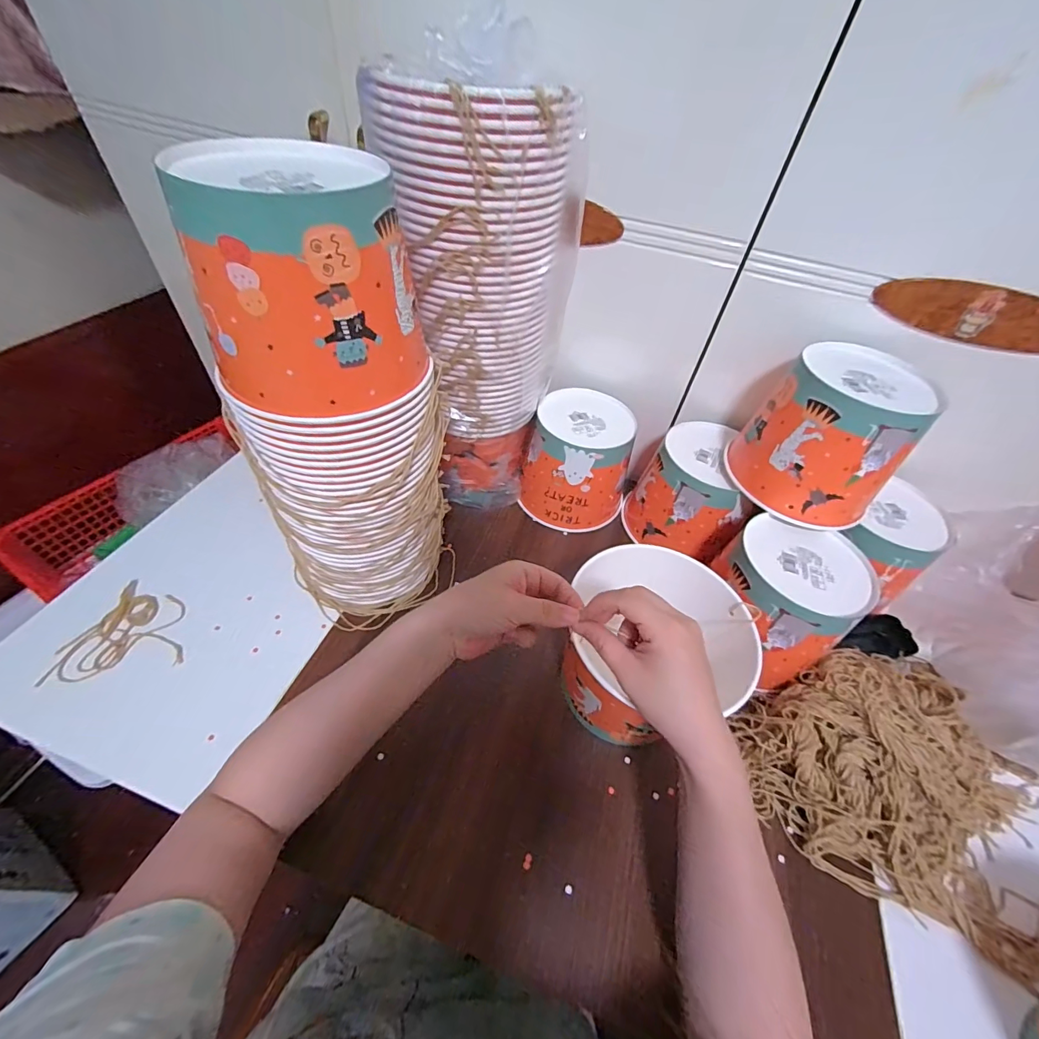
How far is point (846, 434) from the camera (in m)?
0.399
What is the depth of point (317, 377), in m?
0.328
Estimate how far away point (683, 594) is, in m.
0.359
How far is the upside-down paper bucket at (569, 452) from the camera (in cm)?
60.9
